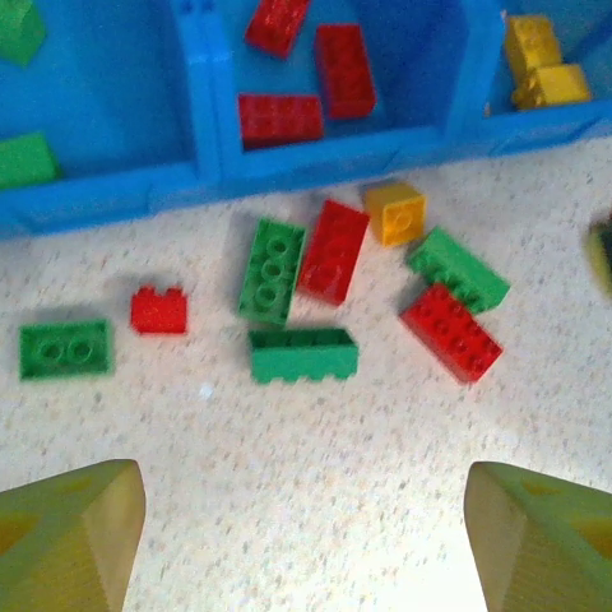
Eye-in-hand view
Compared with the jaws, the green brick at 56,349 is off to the left.
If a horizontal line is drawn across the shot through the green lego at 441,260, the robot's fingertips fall below it.
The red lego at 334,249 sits 24.0 centimeters from the gripper's fingertips.
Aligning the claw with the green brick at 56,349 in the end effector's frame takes 14.0 centimeters left and 7.8 centimeters down.
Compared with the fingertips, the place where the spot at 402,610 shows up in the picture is lower.
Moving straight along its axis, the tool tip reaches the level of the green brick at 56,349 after 16.9 centimeters.
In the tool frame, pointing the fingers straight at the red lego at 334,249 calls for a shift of 1.9 centimeters right and 4.1 centimeters down.
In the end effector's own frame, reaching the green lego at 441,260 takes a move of 8.9 centimeters right, 4.7 centimeters down and 23.2 centimeters forward.
